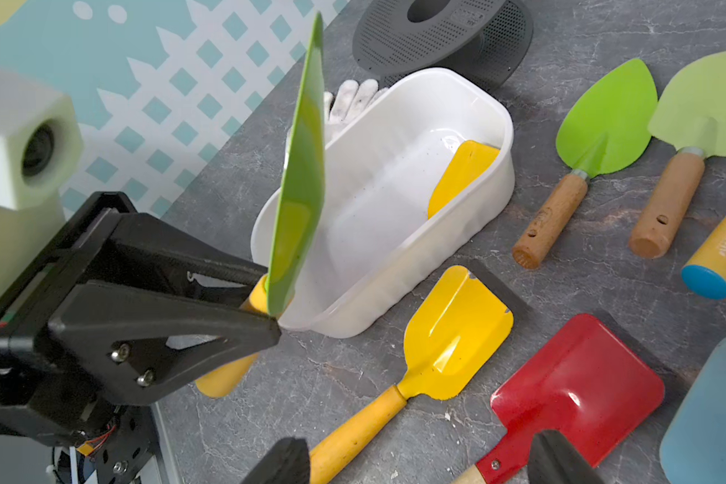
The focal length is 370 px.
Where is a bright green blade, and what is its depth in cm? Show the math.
Position in the image: (601, 140)
Opposite edges: (585, 92), (642, 153)
Apparent span = √((642 − 585)² + (153 − 92)²) = 83 px
Real span ≈ 7.4 cm
Depth = focal length × real span / apparent span = 370 × 7.4 / 83 = 33.0 cm
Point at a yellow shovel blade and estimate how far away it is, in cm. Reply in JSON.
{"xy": [475, 156], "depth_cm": 34.4}
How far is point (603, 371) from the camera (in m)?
0.232
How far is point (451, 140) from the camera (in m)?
0.390
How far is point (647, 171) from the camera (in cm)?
28.9
